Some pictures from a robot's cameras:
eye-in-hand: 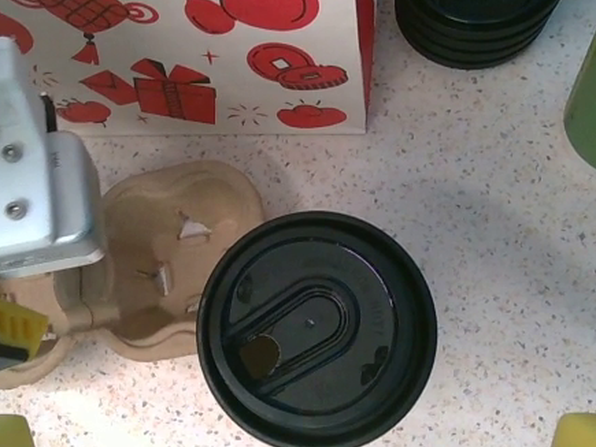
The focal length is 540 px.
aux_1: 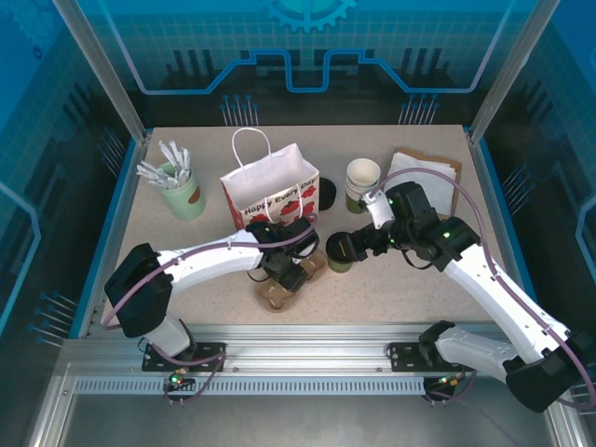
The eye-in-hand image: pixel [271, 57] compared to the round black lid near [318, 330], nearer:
The round black lid near [318, 330]
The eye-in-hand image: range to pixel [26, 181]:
16.1 centimetres
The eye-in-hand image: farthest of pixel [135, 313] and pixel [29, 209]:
Pixel [135, 313]
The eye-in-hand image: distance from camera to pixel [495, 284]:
29.5 centimetres
